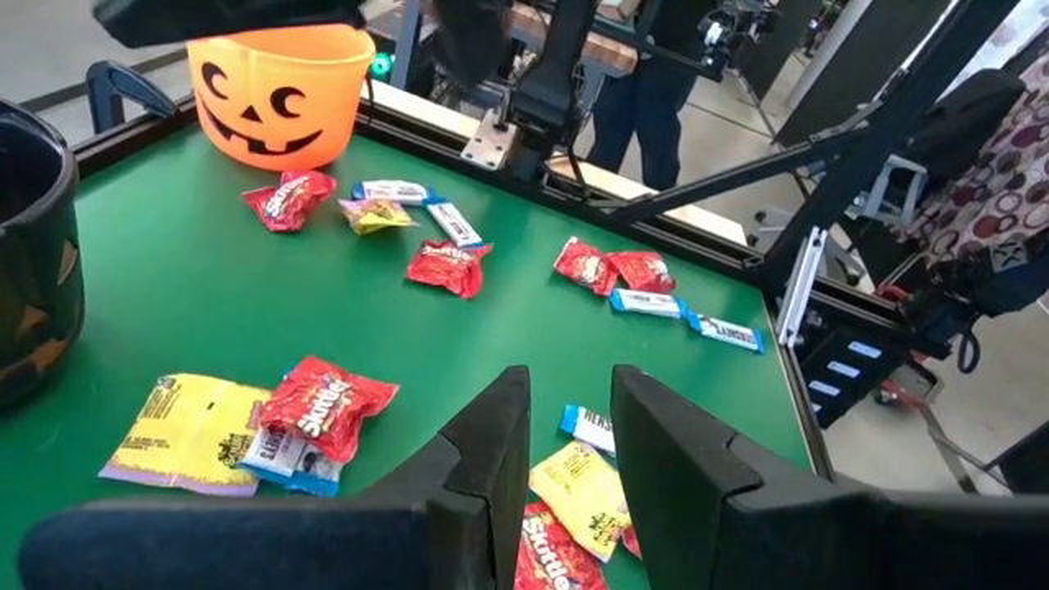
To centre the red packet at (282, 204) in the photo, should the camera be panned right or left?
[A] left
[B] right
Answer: [A]
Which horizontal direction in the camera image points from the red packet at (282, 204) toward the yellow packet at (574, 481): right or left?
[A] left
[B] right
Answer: [B]
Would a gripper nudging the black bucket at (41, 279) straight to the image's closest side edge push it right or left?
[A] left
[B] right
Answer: [A]
